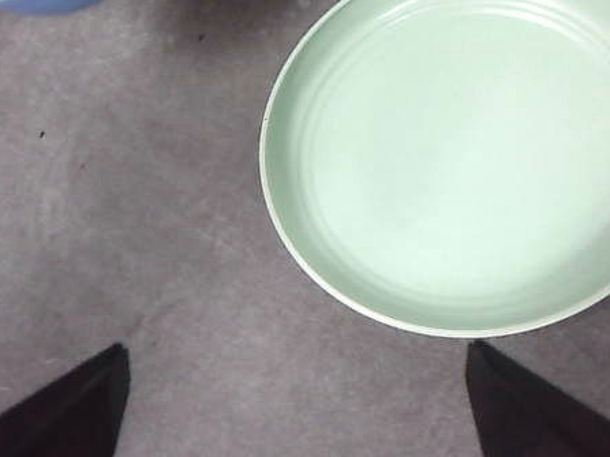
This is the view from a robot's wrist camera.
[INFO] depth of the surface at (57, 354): 34.9 cm
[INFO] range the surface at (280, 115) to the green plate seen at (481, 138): 10.6 cm
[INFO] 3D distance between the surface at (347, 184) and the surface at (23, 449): 25.7 cm
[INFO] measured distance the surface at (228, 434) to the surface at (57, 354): 11.4 cm
